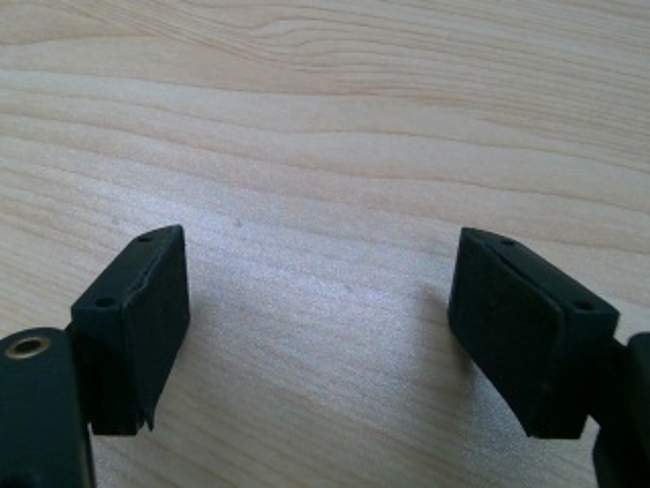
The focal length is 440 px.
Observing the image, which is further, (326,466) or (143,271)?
(326,466)

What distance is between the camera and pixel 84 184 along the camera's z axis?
11.9cm

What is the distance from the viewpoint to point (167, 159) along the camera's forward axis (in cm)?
12.5

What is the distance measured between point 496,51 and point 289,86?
74mm

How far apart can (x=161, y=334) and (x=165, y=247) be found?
1.6cm

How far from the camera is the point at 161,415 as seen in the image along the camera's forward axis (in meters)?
0.092

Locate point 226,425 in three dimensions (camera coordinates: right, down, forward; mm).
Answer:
(-21, 39, 92)

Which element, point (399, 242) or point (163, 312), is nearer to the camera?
point (163, 312)

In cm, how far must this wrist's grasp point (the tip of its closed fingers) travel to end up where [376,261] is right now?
1.5

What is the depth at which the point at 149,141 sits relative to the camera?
0.128 metres

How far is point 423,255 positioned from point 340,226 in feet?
0.074

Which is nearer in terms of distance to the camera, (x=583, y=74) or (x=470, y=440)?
(x=470, y=440)

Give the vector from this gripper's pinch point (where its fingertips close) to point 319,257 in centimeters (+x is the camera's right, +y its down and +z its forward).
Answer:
(0.0, -0.3, 0.1)

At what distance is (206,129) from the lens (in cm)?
13.2

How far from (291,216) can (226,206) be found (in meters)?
0.018

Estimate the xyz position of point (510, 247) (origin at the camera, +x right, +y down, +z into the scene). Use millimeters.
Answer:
(34, 1, 85)

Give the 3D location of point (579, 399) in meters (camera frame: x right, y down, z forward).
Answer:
(0.038, 0.023, 0.070)

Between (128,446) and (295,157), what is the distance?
3.35 inches

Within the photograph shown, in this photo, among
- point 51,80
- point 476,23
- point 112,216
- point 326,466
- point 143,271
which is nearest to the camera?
point 143,271

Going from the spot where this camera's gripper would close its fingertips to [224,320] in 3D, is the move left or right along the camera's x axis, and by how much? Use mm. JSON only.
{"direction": "left", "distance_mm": 22}

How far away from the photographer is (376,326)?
4.19 inches

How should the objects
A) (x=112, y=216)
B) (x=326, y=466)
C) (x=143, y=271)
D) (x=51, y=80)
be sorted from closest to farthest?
(x=143, y=271)
(x=326, y=466)
(x=112, y=216)
(x=51, y=80)

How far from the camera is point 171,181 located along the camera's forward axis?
4.77 inches

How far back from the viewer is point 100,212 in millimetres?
115

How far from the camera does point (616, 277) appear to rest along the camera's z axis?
118 millimetres

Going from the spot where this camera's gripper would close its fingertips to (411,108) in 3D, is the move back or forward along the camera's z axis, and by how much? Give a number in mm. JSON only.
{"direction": "forward", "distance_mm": 29}

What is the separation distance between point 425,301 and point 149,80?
0.110 metres
